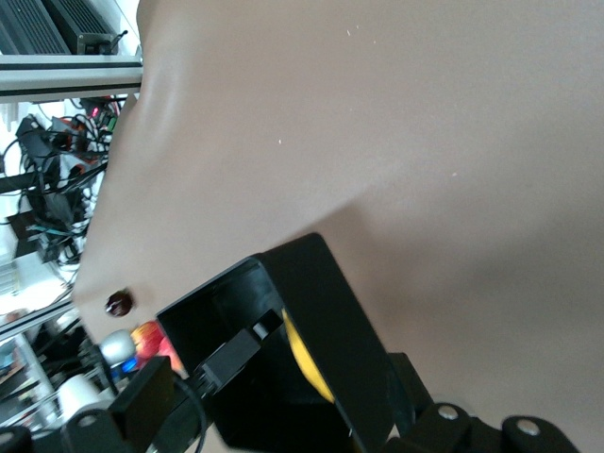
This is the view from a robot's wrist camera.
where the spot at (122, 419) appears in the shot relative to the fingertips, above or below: Below.
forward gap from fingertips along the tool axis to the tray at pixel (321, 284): 9 inches.
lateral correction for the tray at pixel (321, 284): Right.
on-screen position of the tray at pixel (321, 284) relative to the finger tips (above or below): Above.
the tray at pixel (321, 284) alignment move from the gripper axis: Right: 1 inch, down: 1 inch.
